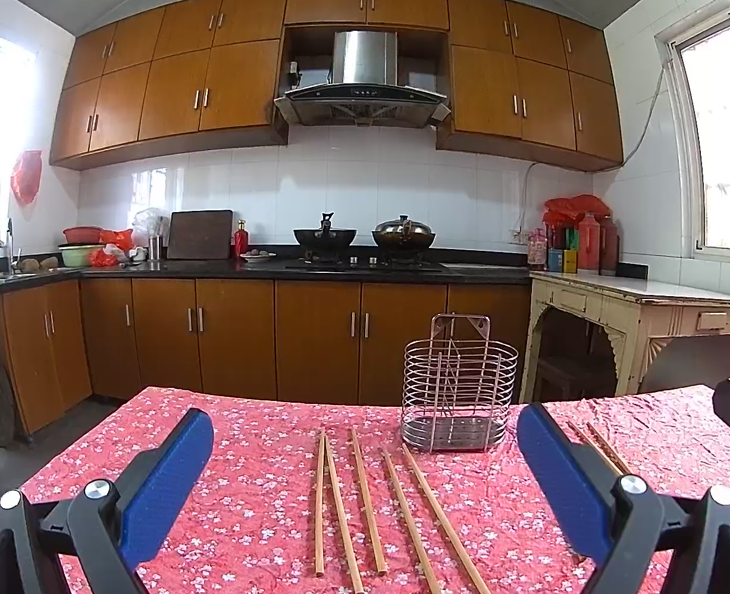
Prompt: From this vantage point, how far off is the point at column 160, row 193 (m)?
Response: 1.996 meters

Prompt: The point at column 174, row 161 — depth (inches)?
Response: 77.7 inches

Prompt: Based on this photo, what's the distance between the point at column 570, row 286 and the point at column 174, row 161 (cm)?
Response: 223.7 centimeters

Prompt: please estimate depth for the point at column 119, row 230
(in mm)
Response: 2014 millimeters

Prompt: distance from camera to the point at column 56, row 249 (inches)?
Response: 71.0 inches

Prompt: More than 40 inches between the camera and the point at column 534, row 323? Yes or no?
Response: Yes

